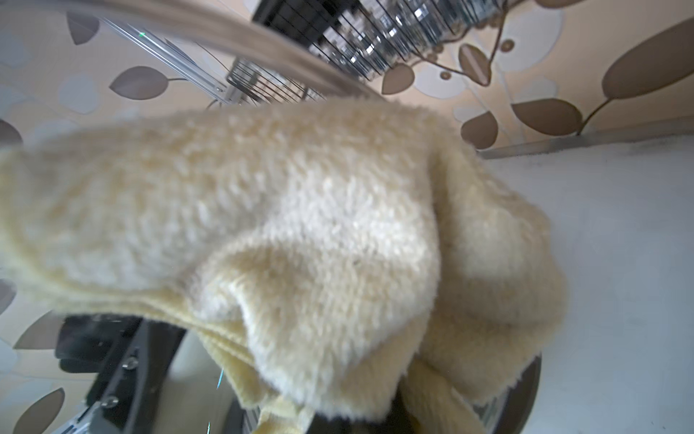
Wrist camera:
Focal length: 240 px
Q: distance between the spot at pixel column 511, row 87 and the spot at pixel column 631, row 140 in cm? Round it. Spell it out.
sixteen centimetres
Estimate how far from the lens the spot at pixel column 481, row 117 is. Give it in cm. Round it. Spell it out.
forty-one centimetres
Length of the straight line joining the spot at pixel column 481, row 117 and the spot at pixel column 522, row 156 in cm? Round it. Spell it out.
nine centimetres
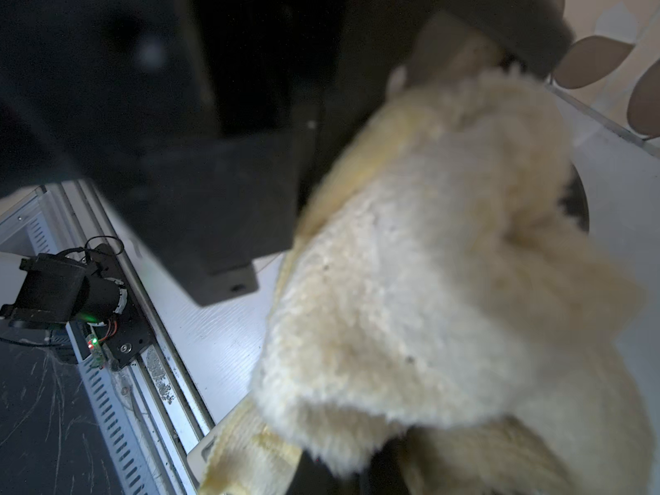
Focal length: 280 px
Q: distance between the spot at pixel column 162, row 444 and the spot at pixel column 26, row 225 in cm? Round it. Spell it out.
forty-eight centimetres
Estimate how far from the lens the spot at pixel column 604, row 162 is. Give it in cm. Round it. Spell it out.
forty centimetres
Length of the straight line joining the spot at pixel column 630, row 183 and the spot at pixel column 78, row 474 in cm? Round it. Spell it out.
eighty-six centimetres
